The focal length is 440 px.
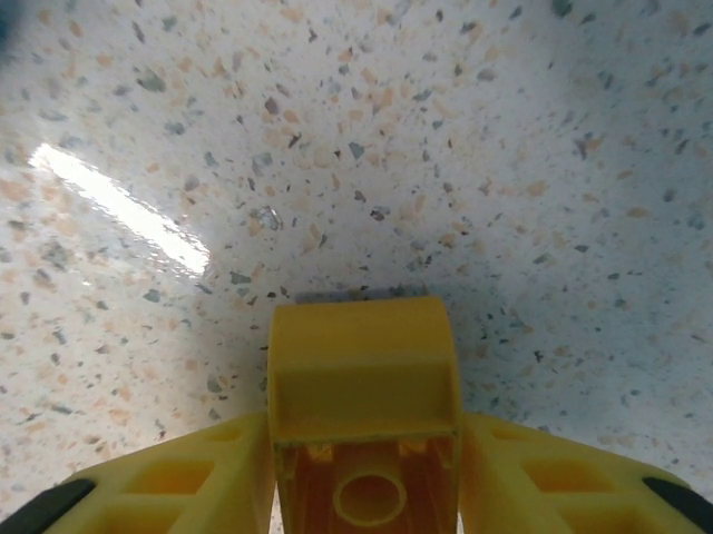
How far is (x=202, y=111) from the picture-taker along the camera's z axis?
75 mm

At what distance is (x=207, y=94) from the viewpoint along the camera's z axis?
2.93 inches

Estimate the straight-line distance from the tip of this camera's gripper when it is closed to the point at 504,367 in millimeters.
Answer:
33

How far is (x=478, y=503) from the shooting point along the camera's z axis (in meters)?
0.08

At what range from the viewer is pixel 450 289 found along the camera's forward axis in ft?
0.29

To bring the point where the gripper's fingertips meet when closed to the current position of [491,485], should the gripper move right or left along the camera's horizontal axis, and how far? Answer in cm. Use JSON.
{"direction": "right", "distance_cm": 2.0}

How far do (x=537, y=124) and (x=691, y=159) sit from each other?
0.103ft

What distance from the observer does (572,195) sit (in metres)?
0.08

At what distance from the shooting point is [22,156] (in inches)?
3.01

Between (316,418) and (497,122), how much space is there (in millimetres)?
61

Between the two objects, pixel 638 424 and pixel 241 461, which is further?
pixel 638 424

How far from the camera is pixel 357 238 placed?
84mm

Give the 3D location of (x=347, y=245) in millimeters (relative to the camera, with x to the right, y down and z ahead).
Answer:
(-2, -5, 84)

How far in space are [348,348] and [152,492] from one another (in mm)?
38

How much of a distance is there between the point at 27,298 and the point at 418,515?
0.289 feet

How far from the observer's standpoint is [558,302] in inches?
3.55

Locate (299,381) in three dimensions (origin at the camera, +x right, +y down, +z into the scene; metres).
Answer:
(-0.010, 0.018, 0.073)

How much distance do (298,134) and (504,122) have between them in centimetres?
3.7

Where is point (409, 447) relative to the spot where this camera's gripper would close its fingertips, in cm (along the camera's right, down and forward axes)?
(0.9, 0.0, -0.7)

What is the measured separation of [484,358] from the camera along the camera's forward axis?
0.09m

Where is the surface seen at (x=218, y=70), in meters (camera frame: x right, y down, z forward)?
(-0.024, -0.034, 0.073)

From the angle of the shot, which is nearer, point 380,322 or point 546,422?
point 380,322

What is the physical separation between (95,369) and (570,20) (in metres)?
0.11
